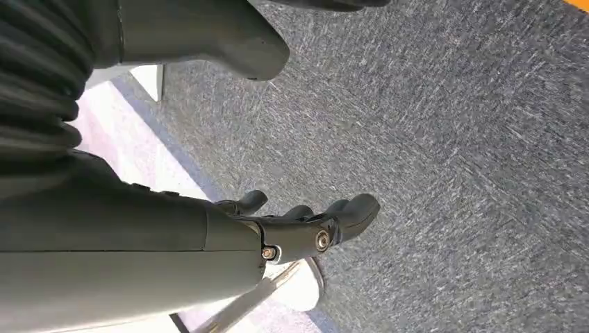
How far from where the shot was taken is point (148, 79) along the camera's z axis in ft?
4.099

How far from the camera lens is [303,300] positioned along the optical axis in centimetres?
108.2

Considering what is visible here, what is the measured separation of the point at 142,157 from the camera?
1.602 metres

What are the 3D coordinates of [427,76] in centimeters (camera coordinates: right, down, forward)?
(25.3, -17.6, 57.0)

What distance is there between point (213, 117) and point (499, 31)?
2.826ft

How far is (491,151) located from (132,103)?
5.040 ft

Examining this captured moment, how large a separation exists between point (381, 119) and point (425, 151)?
0.384 feet

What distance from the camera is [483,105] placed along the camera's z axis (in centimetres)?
52.4

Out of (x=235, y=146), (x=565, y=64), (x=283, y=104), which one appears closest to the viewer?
(x=565, y=64)

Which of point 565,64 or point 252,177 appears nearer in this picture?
point 565,64

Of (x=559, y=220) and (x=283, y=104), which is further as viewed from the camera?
(x=283, y=104)

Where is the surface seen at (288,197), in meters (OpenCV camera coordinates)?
(-0.021, 0.094, 0.979)

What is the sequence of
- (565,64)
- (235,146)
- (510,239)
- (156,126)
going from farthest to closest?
(156,126) > (235,146) > (510,239) > (565,64)

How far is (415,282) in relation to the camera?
0.739m

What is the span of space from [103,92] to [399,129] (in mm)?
1645

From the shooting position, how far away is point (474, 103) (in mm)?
533

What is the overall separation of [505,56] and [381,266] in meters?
0.558

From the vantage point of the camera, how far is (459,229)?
623 millimetres

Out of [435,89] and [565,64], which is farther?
[435,89]

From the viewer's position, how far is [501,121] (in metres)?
0.513

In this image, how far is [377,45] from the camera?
0.609 m

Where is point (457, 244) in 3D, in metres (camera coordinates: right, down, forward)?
(0.346, 0.162, 0.637)

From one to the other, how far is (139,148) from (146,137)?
0.479 ft
